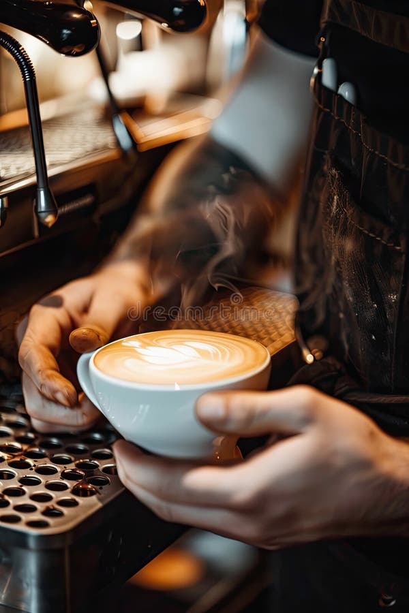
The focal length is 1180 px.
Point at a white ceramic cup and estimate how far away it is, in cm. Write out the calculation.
Position in the image: (164, 410)
Edge pixels: (86, 395), (265, 388)
Apparent size = sqrt((265 - 86)^2 + (395 - 388)^2) = 179 px
Real size: about 10.3 cm
Depth = focal length * real size / apparent size = 1180 * 10.3 / 179 = 67.9 cm
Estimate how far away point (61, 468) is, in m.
0.755
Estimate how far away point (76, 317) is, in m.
0.834
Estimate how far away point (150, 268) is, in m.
0.913
